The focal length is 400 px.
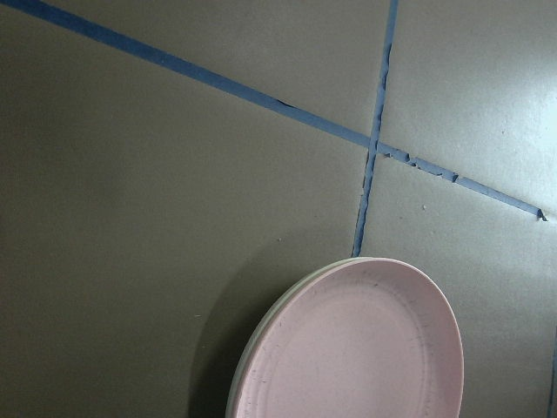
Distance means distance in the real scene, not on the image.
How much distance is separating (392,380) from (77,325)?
0.258m

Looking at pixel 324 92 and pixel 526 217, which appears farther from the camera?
pixel 526 217

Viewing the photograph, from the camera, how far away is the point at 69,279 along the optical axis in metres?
0.236

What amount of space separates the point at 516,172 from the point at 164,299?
0.434 m

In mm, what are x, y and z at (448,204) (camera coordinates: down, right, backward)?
(-7, 175, -417)

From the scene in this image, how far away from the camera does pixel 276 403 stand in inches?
11.50

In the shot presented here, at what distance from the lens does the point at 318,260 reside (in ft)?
1.086

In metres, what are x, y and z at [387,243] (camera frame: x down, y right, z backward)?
(0.029, 0.100, -0.372)

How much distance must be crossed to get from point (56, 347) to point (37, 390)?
2.5 cm

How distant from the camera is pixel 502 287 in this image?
1.547ft

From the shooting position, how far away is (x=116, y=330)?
250 mm

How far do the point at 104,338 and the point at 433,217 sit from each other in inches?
12.37

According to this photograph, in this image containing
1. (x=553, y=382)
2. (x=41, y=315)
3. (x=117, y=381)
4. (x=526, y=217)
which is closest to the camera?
(x=41, y=315)

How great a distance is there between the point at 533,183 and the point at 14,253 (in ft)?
1.799

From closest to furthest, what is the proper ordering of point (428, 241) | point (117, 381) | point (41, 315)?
point (41, 315)
point (117, 381)
point (428, 241)

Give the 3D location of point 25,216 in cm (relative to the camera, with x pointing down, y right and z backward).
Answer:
(0.3, -14.0, -22.4)

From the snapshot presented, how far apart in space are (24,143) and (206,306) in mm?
149

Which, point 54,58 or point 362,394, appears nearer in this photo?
point 54,58

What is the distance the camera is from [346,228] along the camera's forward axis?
0.346 meters

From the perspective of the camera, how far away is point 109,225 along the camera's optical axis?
24.7cm

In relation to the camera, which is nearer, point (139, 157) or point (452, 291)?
point (139, 157)

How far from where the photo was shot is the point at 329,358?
0.318 metres

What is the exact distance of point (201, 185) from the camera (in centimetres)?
27.8
